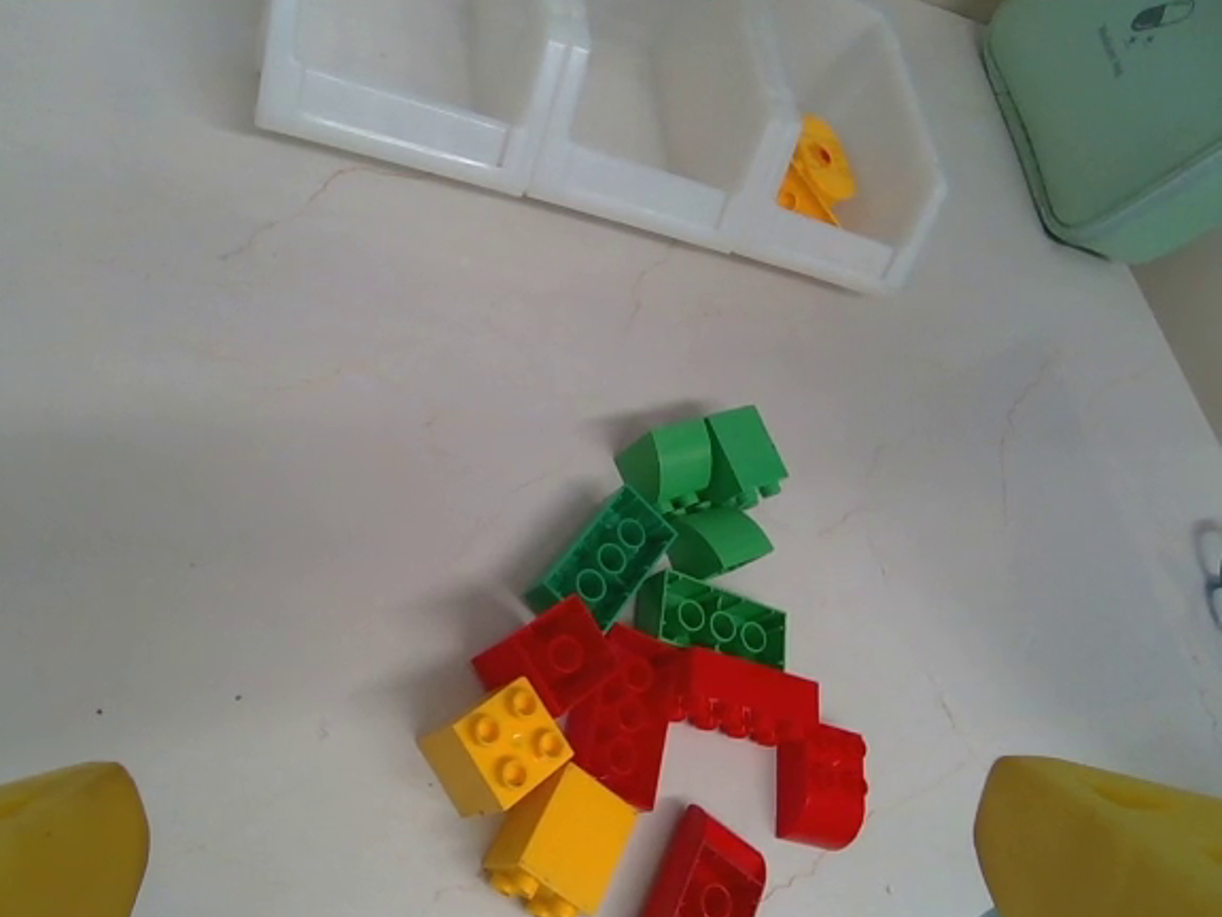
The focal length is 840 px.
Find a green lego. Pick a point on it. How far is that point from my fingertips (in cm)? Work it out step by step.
Where the fingertips would meet: at (558, 804), depth ≈ 9.4 cm
Green lego: at (607, 563), depth ≈ 33.4 cm
Ahead = object depth − fingertip depth = 33.4 − 9.4 = 24.0 cm
Right of the fingertips ≈ 2.4 cm
Down from the fingertips ≈ -0.7 cm
Distance = √(ahead² + right² + down²) = √(24.0² + 2.4² + (-0.7)²) = 24.1 cm
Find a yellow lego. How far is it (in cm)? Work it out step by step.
Position in the image: (503, 748)
Edges: (472, 711), (523, 794)
Span in pixels = √((523 − 472)² + (794 − 711)²) = 97 px
Actual span ≈ 3.0 cm
Distance from the camera = focal length × actual span / span in pixels = 840 × 3.0 / 97 = 26.0 cm
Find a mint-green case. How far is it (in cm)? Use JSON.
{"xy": [1106, 81], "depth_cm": 63.7}
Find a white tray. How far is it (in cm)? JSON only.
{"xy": [643, 107], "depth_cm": 48.5}
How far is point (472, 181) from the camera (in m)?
0.380
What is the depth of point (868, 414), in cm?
47.5
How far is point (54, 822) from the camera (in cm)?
8.0
